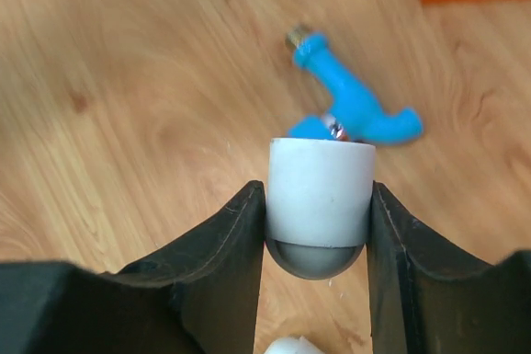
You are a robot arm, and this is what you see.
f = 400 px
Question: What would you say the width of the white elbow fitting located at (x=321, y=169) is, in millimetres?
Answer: 31 mm

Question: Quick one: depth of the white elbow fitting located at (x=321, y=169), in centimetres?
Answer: 11.1 cm

